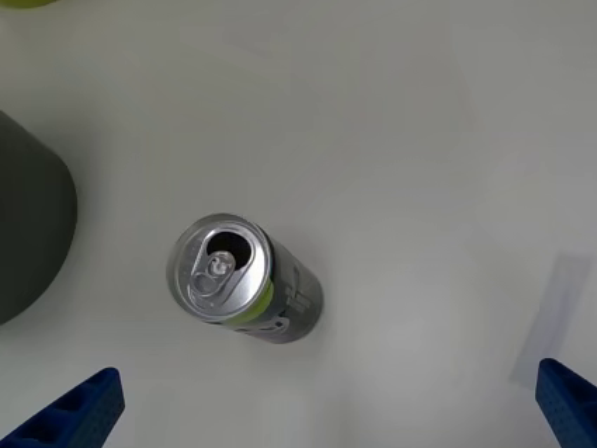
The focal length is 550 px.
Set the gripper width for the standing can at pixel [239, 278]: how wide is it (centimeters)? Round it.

5cm

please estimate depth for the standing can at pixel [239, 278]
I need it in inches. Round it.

10in

